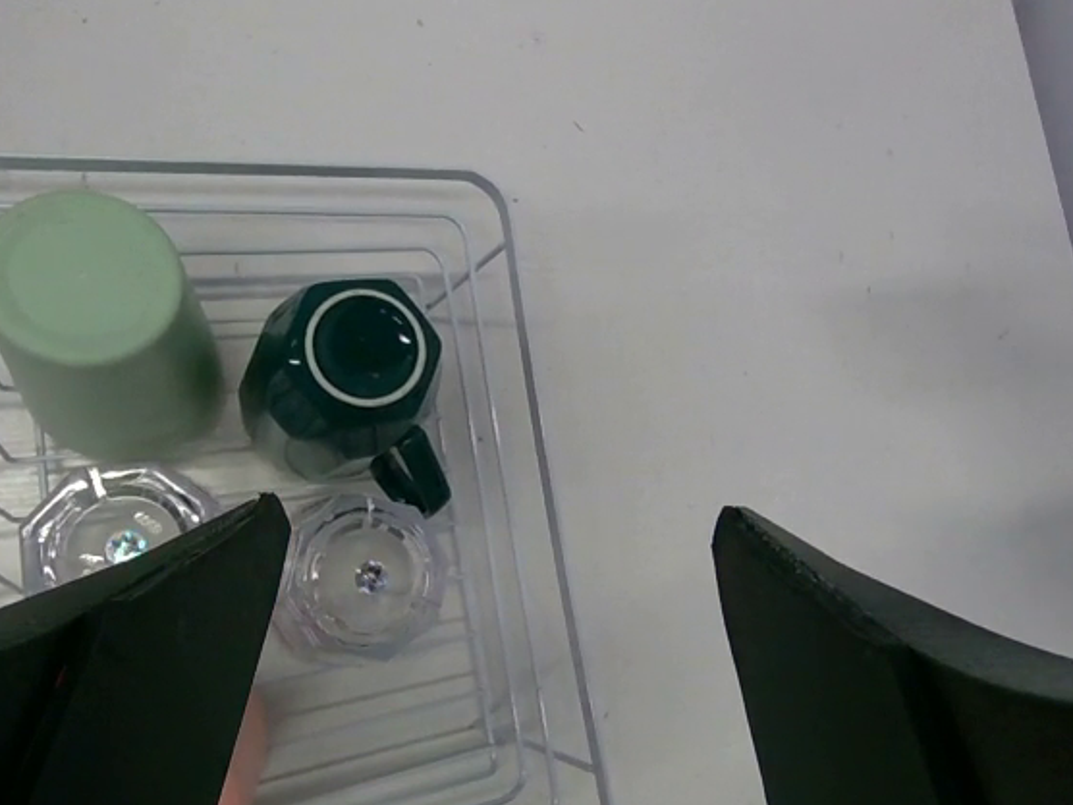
Say how far the pale green tumbler at [93, 340] is from the dark teal mug at [356, 367]. Use cm.
8.8 cm
4 cm wide hole, the pale green tumbler at [93, 340] pass or not
(Y/N)
N
Given the pale green tumbler at [93, 340] and the dark teal mug at [356, 367], return the one farther from the camera.
The dark teal mug
